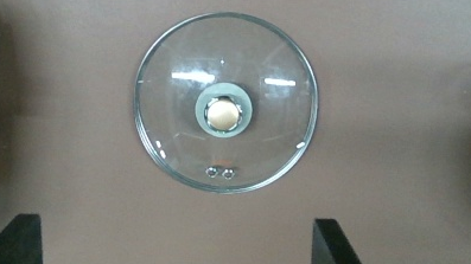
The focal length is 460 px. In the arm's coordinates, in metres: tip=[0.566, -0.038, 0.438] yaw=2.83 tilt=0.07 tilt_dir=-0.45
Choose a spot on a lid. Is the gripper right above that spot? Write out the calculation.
Lid: pixel (228, 97)
Going straight down, the gripper lands at: (221, 92)
Error right in the picture ≈ 0.008 m
Error up in the picture ≈ -0.007 m
Picture right, in the arm's axes = (cos(yaw), sin(yaw)) = (cos(2.83), sin(2.83)) = (-0.952, 0.307)
Picture up, in the arm's axes = (-sin(yaw), cos(yaw)) = (-0.307, -0.952)
Move = error right × picture right + error up × picture up = 0.008 × (-0.952, 0.307) + (-0.007) × (-0.307, -0.952) = (-0.005, 0.009) m
New position = tip + move = (0.566, -0.038) + (-0.005, 0.009) = (0.561, -0.029) m
Length of the move = √((-0.005)² + 0.009²) = 0.010 m
Lined up (within 0.02 m)? 0.010 < 0.02, so yes
